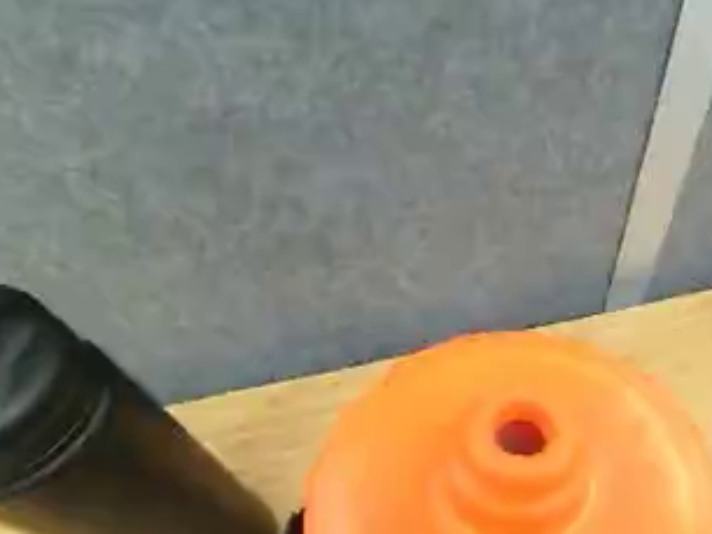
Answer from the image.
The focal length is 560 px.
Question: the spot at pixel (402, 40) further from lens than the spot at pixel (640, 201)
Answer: no

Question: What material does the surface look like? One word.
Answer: Wood

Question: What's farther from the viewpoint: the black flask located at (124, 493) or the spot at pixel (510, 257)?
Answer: The spot at pixel (510, 257) is more distant.

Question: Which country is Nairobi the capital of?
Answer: Kenya

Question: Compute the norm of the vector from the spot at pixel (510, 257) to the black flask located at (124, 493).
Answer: roughly 31.4 cm

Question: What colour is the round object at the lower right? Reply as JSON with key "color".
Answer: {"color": "orange"}

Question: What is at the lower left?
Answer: It is a dark, cylindrical object that looks like a bottle or flask.

